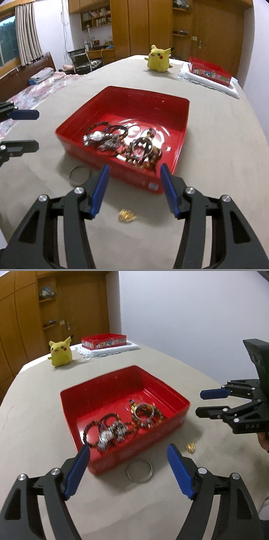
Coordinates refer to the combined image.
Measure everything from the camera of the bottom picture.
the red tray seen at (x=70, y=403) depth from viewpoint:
32.8 centimetres
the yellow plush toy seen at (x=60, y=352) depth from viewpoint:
53.9 centimetres
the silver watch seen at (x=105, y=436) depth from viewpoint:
25.7 centimetres
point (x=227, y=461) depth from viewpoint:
21.6 centimetres
